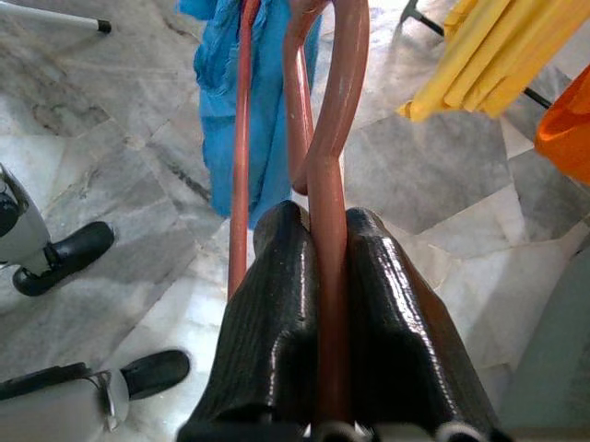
Operator: In this picture, how far from the camera is the spot at pixel (418, 162) in inches?
Robot: 35.8
Operator: distance from camera to the spot at pixel (184, 266) in inches?
Robot: 28.8
Operator: closest to cam between the spot at pixel (164, 53) and the spot at pixel (298, 72)?
Robot: spot at pixel (298, 72)
Operator: Which sits further from the lens, the spot at pixel (572, 261) or the spot at pixel (415, 33)?
Robot: spot at pixel (415, 33)
Operator: At what distance from the camera does the spot at pixel (489, 39) appear in inches?
Robot: 22.0
Operator: What is the true 3D distance from the spot at pixel (489, 39) to the spot at pixel (418, 162) in inches?
Robot: 14.7
Operator: dist the spot at pixel (415, 33) to the spot at pixel (164, 53) in inches?
Robot: 27.0
